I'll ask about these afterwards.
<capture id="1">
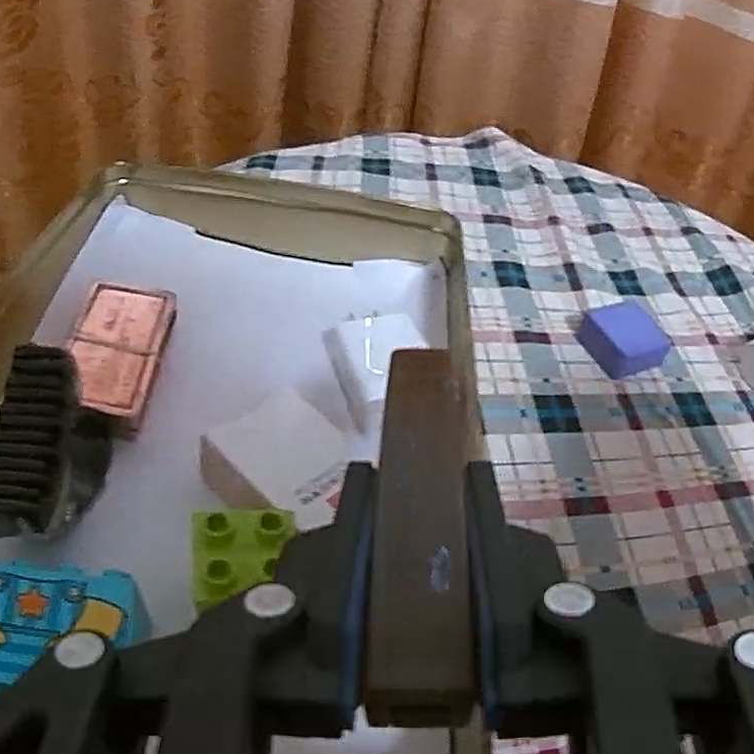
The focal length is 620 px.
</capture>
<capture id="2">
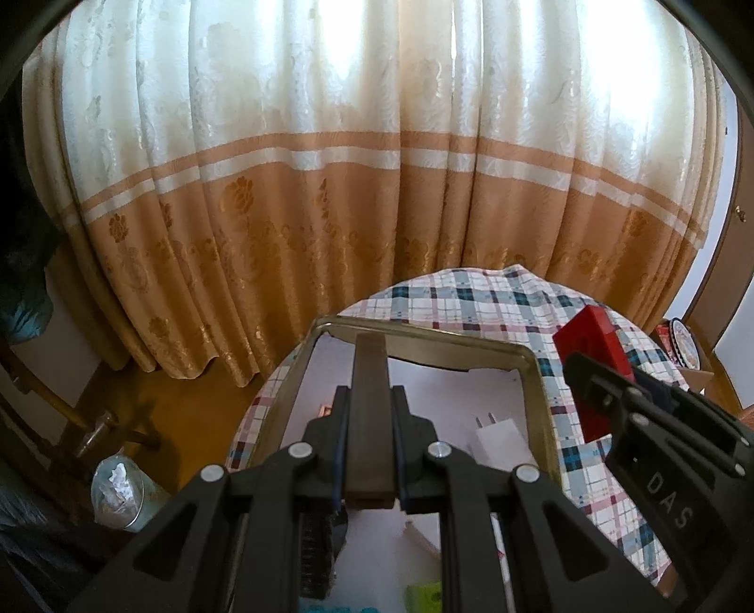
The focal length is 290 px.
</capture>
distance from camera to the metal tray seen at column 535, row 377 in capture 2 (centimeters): 21.0
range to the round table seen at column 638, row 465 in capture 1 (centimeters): 27.3
